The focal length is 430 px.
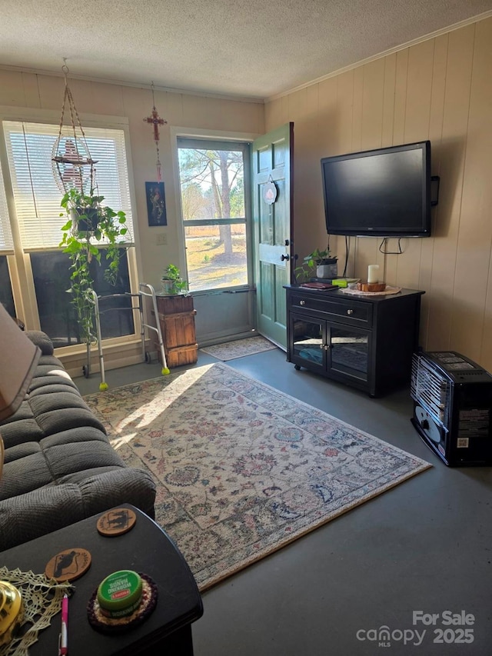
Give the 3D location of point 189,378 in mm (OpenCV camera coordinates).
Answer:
(-492, 442, 3748)

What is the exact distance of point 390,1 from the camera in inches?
97.2

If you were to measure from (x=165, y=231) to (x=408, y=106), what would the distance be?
2357mm

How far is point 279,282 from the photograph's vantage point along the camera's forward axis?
173 inches

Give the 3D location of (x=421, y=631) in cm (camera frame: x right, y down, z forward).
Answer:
(58, 100, 142)

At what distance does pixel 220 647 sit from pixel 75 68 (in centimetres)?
390

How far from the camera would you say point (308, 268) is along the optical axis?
423cm

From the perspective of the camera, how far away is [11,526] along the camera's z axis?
112 cm

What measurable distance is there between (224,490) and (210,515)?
20 centimetres

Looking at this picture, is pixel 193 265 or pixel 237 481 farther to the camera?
pixel 193 265

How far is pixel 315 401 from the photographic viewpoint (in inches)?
126

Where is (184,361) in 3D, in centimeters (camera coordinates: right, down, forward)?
(-58, 32, 412)

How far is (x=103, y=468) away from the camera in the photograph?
159 centimetres

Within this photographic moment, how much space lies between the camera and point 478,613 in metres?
1.47

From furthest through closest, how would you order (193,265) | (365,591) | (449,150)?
1. (193,265)
2. (449,150)
3. (365,591)

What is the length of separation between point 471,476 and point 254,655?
1.45 metres

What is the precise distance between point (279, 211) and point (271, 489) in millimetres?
2790

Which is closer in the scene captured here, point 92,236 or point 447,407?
point 447,407

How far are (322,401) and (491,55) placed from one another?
2.49 meters

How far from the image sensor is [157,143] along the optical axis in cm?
404

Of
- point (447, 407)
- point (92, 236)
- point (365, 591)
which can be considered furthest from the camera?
point (92, 236)

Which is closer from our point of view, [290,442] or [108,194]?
[290,442]

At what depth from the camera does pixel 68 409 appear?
83.4 inches
